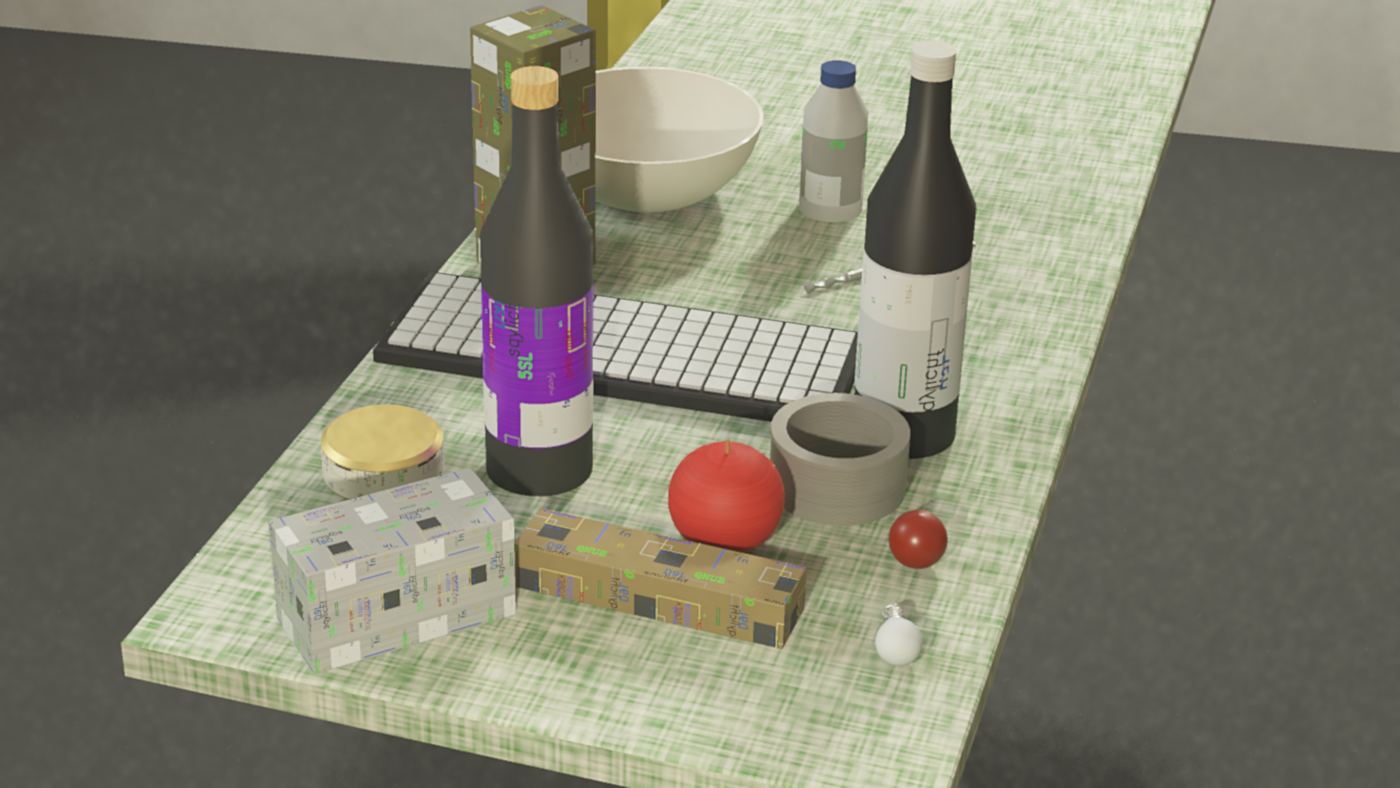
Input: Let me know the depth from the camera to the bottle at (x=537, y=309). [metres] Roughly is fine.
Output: 1.6 metres
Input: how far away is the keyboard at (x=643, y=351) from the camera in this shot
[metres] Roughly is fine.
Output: 1.8 metres
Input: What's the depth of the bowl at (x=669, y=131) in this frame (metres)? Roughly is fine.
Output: 2.1 metres
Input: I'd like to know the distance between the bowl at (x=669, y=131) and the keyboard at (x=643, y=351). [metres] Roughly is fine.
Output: 0.4 metres
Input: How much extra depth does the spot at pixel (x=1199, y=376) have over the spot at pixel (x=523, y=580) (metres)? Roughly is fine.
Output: 1.9 metres
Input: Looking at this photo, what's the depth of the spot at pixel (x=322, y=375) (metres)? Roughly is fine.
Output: 3.4 metres
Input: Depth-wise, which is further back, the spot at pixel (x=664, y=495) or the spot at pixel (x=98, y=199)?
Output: The spot at pixel (x=98, y=199)
